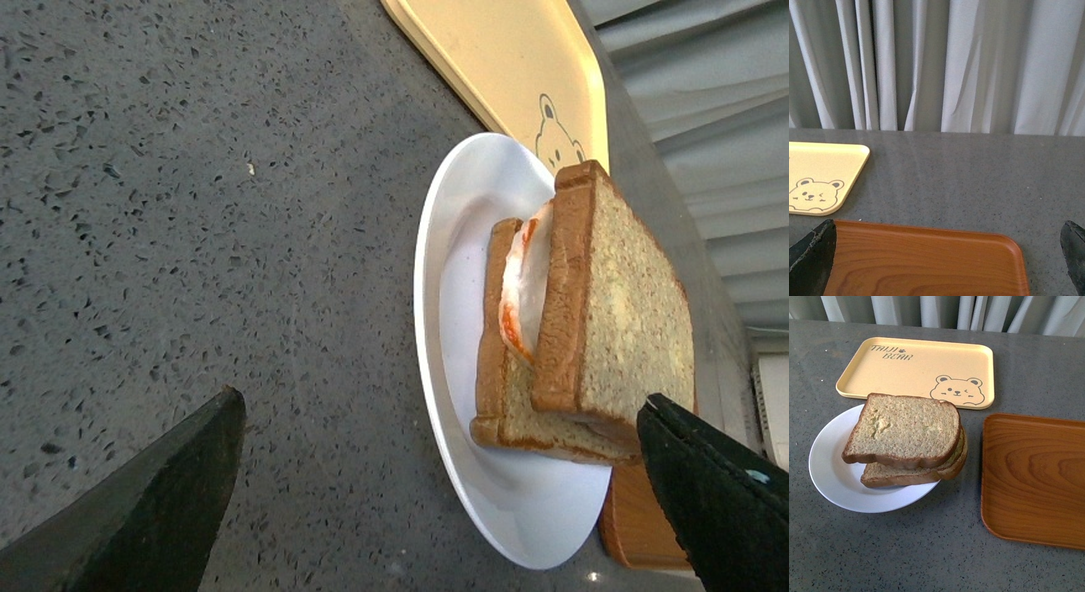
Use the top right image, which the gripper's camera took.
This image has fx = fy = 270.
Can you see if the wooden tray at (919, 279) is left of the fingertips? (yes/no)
yes

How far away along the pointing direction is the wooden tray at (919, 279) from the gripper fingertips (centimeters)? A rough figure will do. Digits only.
15

